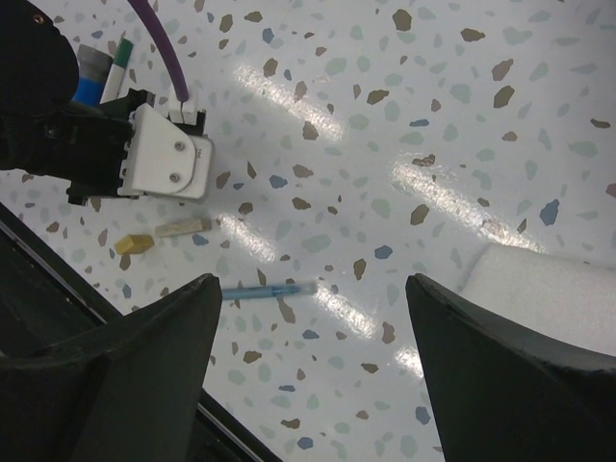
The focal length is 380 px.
[request] What is the distance between the camera and the point at 85,146? (Unit: millimetres) A rough figure will do.
[reply] 253 mm
[request] How much deeper does the point at 300,366 sit in the image than the point at 144,356? (Unit: millimetres) A rough figure will do.
[reply] 275 mm
[request] Could you check which is nearer to the camera, the point at 283,251 or the point at 145,158?
[reply] The point at 145,158
[request] Distance of the point at 567,320 from the lens? (Unit: millimetres) A rough figure will do.
[reply] 274 mm
[request] If I'm looking through this camera, how far away is the point at 436,85? (Unit: millimetres) A rough figure will do.
[reply] 328 mm
[request] Using depth, how far is the point at 145,158 from the point at 283,251? (Unit: millimetres) A rough figure will do.
[reply] 169 mm
